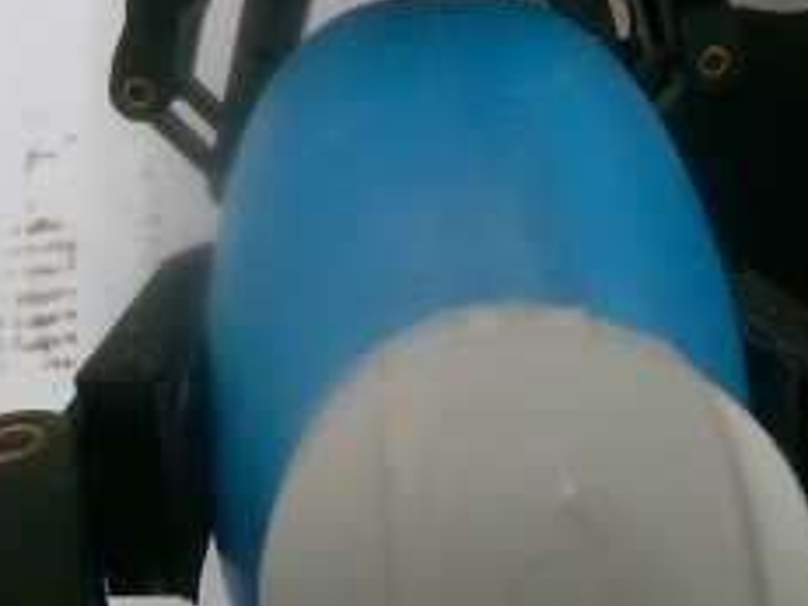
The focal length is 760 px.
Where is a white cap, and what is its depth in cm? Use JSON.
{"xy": [543, 509], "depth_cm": 5.3}
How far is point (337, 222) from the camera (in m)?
0.074
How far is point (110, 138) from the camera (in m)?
0.367
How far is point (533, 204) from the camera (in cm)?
7.2
